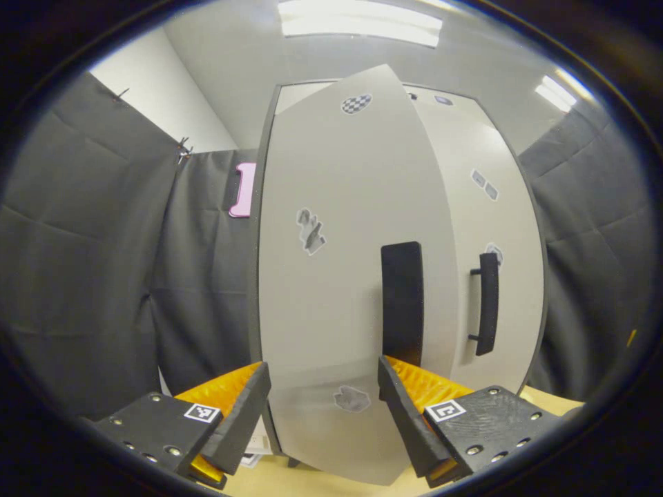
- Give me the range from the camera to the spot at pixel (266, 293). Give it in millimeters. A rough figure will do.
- Looks like 300 millimeters.
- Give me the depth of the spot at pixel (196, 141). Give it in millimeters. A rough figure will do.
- Maybe 1503 millimeters.
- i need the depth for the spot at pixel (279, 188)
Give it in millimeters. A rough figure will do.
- It's 321 millimeters away.
